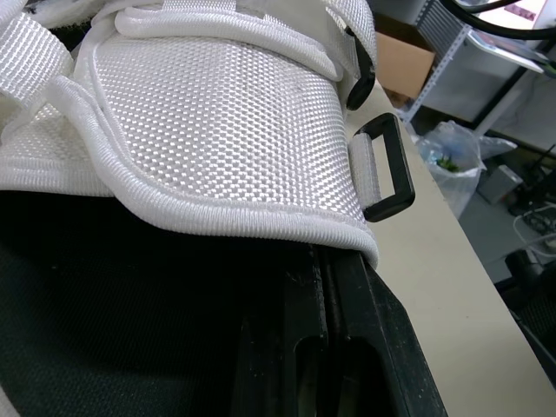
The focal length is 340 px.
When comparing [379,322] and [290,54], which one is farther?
[290,54]

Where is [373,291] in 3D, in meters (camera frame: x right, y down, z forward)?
(0.017, 0.015, 0.061)

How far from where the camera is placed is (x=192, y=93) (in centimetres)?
7.2

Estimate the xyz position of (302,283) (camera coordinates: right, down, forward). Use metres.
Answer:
(0.004, 0.014, 0.062)

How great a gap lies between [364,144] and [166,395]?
82 millimetres

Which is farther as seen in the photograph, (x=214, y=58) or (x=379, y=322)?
(x=214, y=58)

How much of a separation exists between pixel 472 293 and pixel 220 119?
144 mm

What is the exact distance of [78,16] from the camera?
9.5 centimetres

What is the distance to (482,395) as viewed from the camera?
119 millimetres

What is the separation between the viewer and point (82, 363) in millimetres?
75

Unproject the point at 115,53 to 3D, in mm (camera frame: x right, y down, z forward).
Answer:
(-39, -37, 81)

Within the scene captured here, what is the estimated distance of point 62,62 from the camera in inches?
3.27

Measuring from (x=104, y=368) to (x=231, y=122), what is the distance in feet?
0.203

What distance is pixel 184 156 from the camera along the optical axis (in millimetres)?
63

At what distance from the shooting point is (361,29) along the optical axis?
0.092m

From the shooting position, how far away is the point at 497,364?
0.432ft

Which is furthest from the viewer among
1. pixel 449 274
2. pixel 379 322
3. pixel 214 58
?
pixel 449 274

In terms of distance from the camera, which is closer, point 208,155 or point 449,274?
point 208,155

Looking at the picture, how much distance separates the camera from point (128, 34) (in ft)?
0.276

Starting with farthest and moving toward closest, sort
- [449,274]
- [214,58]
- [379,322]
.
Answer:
[449,274]
[214,58]
[379,322]

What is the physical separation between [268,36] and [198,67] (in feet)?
0.063

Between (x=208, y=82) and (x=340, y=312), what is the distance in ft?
0.177
